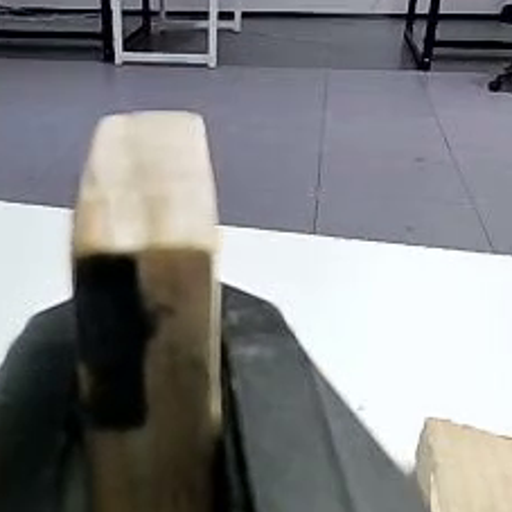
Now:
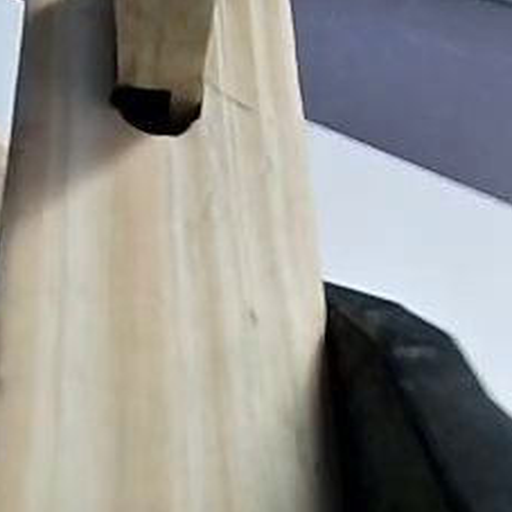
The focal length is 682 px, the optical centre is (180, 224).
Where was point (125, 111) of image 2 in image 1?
moved
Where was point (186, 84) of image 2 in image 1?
moved
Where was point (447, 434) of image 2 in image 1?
on the gripper
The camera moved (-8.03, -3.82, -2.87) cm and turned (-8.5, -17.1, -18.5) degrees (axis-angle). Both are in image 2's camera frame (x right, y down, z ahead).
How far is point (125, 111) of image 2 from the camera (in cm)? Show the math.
Same point in image 1: it moved, so can't triangulate
Estimated depth ≈ 9.2 cm
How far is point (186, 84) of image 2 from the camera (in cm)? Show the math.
Same point in image 1: it moved, so can't triangulate
Estimated depth ≈ 8.8 cm
